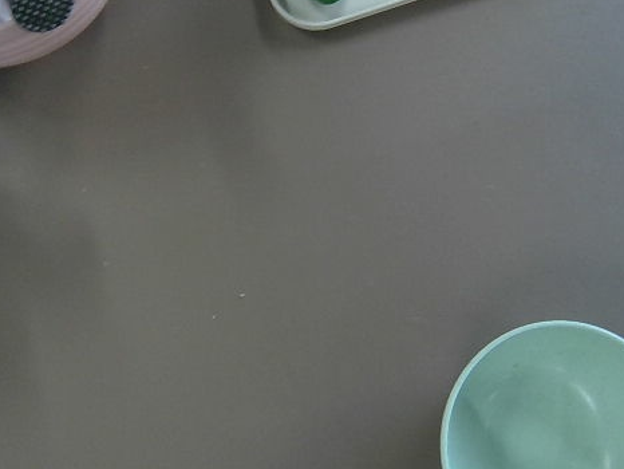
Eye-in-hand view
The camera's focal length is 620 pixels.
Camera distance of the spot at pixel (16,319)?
0.397 m
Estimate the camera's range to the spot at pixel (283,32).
0.442 m
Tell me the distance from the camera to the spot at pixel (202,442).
0.383 m
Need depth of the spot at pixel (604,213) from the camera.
0.419 m
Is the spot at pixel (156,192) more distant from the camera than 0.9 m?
no
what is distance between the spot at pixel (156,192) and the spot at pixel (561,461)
0.308 m
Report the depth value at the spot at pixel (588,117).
0.433 m
